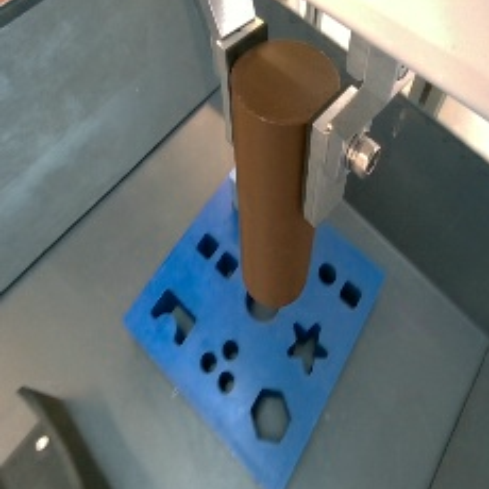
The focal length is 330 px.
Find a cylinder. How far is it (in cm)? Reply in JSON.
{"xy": [279, 88], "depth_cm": 12.1}
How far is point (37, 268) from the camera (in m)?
0.468
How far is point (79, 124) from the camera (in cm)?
48.4
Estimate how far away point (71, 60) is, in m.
0.475
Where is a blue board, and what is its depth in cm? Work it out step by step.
Pixel: (264, 390)
Edges: (160, 268), (333, 384)
Apparent size = sqrt((333 - 160)^2 + (384 - 268)^2) = 208 px
Real size ≈ 23.0 cm
Depth = focal length * real size / apparent size = 330 * 23.0 / 208 = 36.5 cm
